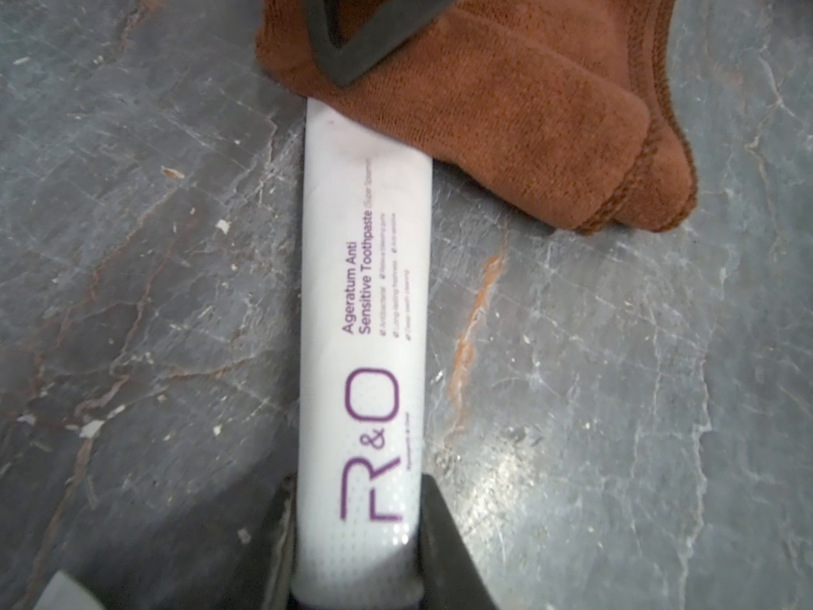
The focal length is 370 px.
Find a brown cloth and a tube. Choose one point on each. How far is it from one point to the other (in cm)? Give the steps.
Brown cloth: pixel (525, 89), depth ≈ 11.4 cm
Tube: pixel (367, 179), depth ≈ 11.7 cm
Offset in the image plane ≈ 5.5 cm
Depth offset = 11.7 − 11.4 = 0.3 cm
Distance = √(offset in the image plane² + depth offset²) = √(5.5² + 0.3²) = 5.5 cm
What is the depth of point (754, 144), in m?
0.176
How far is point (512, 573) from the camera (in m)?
0.100
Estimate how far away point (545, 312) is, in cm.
12.8
